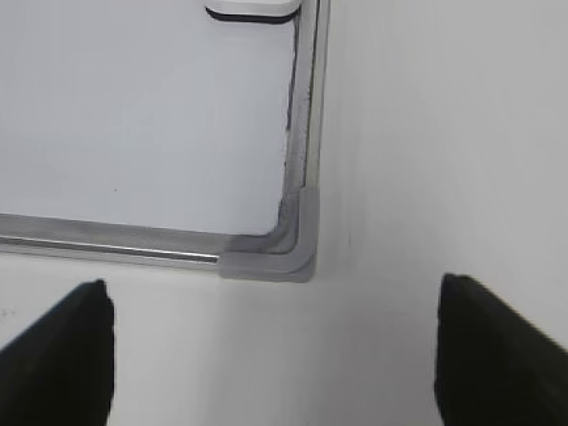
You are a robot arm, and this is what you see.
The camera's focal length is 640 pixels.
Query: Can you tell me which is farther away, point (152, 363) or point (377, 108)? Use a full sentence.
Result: Between point (152, 363) and point (377, 108), the one lying at greater depth is point (377, 108).
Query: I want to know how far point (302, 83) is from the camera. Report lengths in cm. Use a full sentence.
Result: In this image, the depth of point (302, 83) is roughly 34.9 centimeters.
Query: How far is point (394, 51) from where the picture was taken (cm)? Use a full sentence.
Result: The image puts point (394, 51) at a depth of 36.9 centimeters.
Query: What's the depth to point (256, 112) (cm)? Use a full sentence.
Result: From the viewpoint of this photo, point (256, 112) is 34.3 centimeters away.
